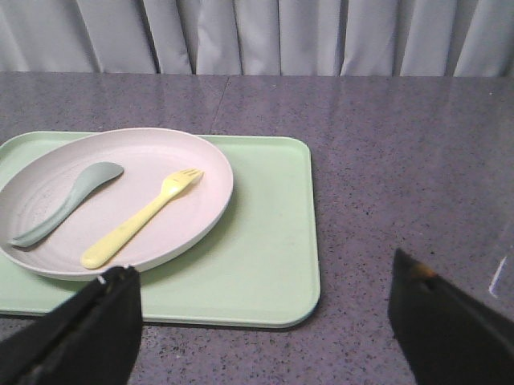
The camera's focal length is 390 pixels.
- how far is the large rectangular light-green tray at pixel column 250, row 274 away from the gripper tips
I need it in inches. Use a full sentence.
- Right now, the large rectangular light-green tray at pixel column 250, row 274 is 8.8 in from the gripper tips.
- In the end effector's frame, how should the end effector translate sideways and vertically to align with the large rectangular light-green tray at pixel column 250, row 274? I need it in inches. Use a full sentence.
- The alignment correction needed for the large rectangular light-green tray at pixel column 250, row 274 in the end effector's frame is 0.3 in to the left and 4.7 in down.
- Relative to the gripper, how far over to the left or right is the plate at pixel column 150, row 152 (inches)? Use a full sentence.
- In the left-right direction, the plate at pixel column 150, row 152 is displaced from the claw by 5.1 in to the left.
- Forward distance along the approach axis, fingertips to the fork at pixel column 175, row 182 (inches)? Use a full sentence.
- Ignoring sideways offset, the fork at pixel column 175, row 182 is ahead of the fingertips along the gripper's axis by 11.5 in.
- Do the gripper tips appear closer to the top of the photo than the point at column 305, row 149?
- No.
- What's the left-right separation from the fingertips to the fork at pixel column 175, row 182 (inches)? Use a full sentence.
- The lateral move that lines the hand up with the fork at pixel column 175, row 182 is 3.5 in to the left.
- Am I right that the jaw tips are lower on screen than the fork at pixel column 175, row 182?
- Yes.
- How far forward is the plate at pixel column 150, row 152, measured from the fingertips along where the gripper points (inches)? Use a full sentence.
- Looking down the gripper's axis, the fingertips are behind the plate at pixel column 150, row 152 by 13.9 in.
